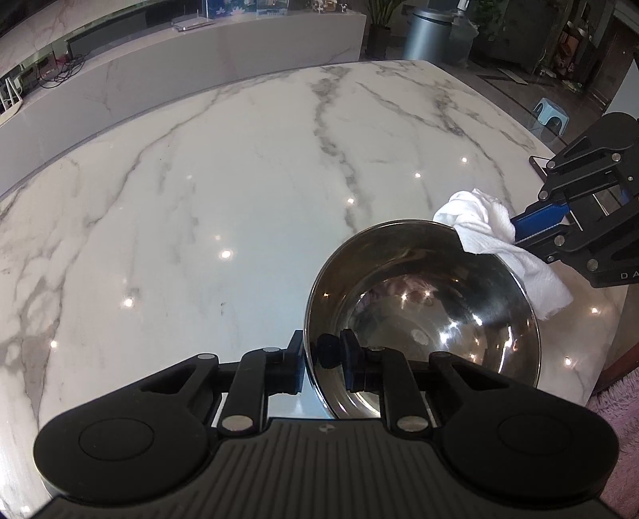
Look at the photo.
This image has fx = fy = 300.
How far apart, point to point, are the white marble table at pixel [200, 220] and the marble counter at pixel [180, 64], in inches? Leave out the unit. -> 46.3
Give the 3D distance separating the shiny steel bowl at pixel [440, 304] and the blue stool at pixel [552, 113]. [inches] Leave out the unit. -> 84.7
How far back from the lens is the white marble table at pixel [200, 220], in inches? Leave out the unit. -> 9.3
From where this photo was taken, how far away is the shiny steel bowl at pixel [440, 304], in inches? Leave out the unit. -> 7.2
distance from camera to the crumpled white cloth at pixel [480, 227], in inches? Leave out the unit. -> 6.1
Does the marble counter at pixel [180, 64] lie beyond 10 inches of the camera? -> Yes.
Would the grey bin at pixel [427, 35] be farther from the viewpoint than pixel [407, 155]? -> Yes.
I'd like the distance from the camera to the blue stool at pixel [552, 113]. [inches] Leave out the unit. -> 53.8
